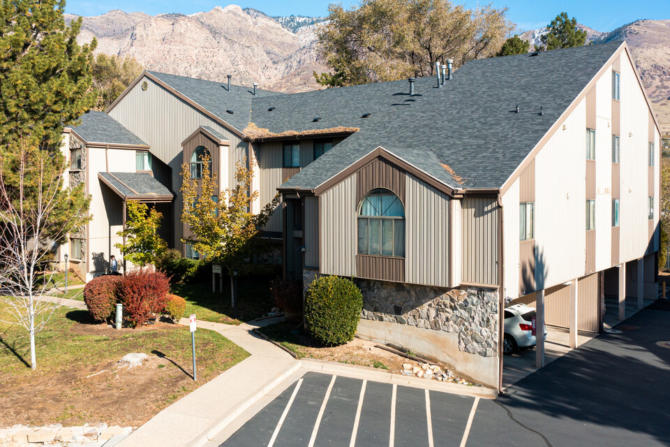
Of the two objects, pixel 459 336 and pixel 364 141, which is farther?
pixel 364 141

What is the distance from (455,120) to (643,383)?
11.1 metres

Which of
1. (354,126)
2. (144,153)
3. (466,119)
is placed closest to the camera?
(466,119)

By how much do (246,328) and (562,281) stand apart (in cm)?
1165

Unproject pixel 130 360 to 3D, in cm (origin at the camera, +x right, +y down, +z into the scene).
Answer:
(-592, 396, 1508)

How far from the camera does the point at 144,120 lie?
3111 centimetres

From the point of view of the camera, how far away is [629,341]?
66.3 feet

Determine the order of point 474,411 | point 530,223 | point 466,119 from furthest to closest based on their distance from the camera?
1. point 466,119
2. point 530,223
3. point 474,411

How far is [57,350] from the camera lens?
16078 mm

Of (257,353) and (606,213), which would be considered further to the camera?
(606,213)

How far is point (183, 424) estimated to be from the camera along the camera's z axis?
11.8 metres

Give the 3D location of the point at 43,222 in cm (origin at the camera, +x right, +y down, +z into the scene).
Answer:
(-1212, -5, 2160)

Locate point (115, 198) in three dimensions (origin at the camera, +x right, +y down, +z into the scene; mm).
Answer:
(-12366, -1398, 29327)

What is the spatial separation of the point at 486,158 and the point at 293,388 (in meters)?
9.17

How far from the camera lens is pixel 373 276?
16705mm

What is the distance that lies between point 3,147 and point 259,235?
10.4m

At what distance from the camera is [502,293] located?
1487cm

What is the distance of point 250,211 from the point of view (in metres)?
26.9

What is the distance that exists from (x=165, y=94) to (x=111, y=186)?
20.8 ft

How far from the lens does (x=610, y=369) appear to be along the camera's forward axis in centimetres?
1718

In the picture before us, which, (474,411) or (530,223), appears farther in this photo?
(530,223)

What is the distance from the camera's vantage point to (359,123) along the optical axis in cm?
2496

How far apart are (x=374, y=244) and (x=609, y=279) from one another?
1640cm
